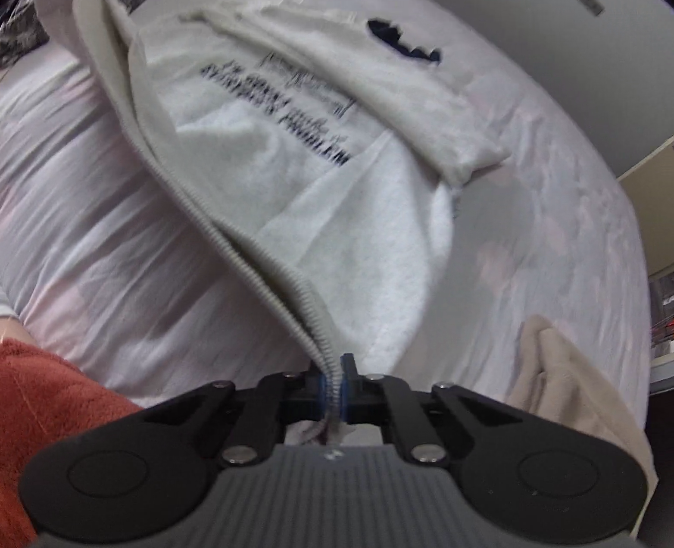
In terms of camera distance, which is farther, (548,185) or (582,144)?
(582,144)

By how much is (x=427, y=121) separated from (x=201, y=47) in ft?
0.980

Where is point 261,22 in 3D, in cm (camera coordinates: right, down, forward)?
(-10.1, -34.1, 32.8)

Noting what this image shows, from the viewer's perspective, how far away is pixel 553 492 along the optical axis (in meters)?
0.037

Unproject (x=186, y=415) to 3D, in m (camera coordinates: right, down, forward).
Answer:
(-0.039, 0.036, 0.071)

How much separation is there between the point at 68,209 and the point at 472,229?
40.4 cm

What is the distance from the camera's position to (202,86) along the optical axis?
0.283 meters

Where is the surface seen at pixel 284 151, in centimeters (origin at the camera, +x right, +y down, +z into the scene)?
(-5.0, -11.6, 28.9)

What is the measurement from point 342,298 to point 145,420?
0.197 m

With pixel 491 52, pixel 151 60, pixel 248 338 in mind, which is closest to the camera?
pixel 248 338

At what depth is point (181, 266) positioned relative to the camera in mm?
210

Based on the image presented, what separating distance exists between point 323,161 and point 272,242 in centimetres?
10.7

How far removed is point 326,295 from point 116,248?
166mm

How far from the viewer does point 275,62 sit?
33.5cm

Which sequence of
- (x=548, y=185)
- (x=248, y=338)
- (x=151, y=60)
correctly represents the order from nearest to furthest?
1. (x=248, y=338)
2. (x=151, y=60)
3. (x=548, y=185)

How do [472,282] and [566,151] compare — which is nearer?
[472,282]

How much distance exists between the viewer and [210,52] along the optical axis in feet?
1.005

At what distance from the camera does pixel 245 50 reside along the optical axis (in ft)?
1.074

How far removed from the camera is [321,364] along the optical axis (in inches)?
4.61

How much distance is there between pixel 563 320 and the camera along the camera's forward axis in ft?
1.160

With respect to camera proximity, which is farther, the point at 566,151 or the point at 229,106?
the point at 566,151

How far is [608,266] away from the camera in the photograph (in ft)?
1.603

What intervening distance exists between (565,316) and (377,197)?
30.9 cm
